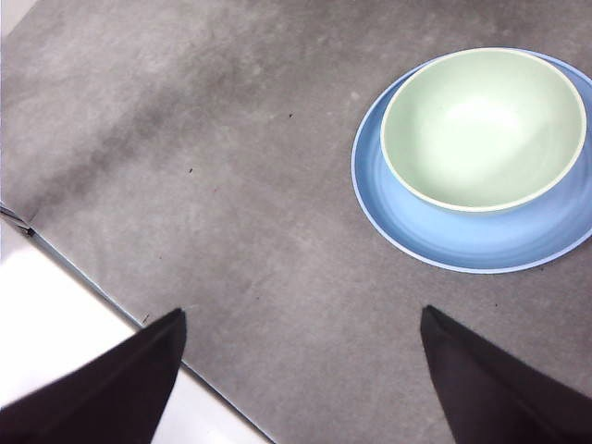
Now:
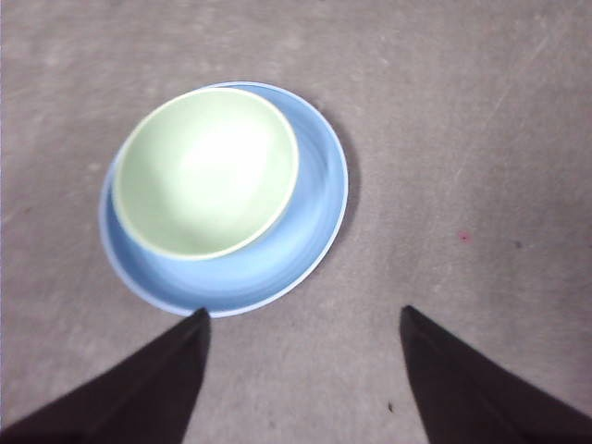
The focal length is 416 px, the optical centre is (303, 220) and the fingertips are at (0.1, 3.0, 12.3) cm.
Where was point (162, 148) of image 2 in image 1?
[430, 95]
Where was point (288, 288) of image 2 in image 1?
[505, 269]
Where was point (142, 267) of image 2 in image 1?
[372, 196]
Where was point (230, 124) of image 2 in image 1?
[505, 90]
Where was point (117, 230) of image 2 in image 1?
[359, 156]
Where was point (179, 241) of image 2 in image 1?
[418, 184]
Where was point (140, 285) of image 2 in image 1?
[367, 209]
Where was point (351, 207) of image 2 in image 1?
out of view
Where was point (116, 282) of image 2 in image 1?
[344, 199]
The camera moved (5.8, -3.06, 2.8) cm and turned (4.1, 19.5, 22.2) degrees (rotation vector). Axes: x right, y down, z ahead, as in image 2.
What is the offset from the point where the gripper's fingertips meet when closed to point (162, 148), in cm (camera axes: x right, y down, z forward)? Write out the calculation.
Same point in image 1: (430, 95)
Lens distortion: small
Corrected for the turn = (430, 95) rotated by (-4.1, -19.5, -22.2) degrees = (239, 119)
Parallax in x = 239 - 162 = 77 px
Pixels from centre = 239 - 303 = -64 px
Depth = (focal length * move right - pixels from centre * move ahead) / parallax = (416 * 5.8 - (-64) * 2.8) / 77 = (2412.8 - (-179.2)) / 77 = 2592 / 77 = 33.7 cm
Right of the camera = (x - centre x) * depth / focal length = (162 - 303) * 33.7 / 416 = -11.4 cm
Down from the camera = (y - centre y) * depth / focal length = (148 - 220) * 33.7 / 416 = -5.8 cm
From the fingertips = (right, down, depth) - fingertips = (-11.4, -5.8, 33.7) - (0.1, 3.0, 12.3) = (-11.5, -8.8, 21.4) cm
Between the fingers? no
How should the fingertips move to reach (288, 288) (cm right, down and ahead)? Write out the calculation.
Same point in image 1: (505, 269)
Lens distortion: small
Corrected for the turn = (505, 269) rotated by (-4.1, -19.5, -22.2) degrees = (362, 245)
Parallax in x = 362 - 288 = 74 px
Pixels from centre = 362 - 303 = 59 px
Depth = (focal length * move right - pixels from centre * move ahead) / parallax = (416 * 5.8 - 59 * 2.8) / 74 = (2412.8 - 165.2) / 74 = 2247.6 / 74 = 30.4 cm
Right of the camera = (x - centre x) * depth / focal length = (288 - 303) * 30.4 / 416 = -1.1 cm
Down from the camera = (y - centre y) * depth / focal length = (288 - 220) * 30.4 / 416 = 5.0 cm
From the fingertips = (right, down, depth) - fingertips = (-1.1, 5.0, 30.4) - (0.1, 3.0, 12.3) = (-1.2, 2.0, 18.1) cm
Between the fingers? no
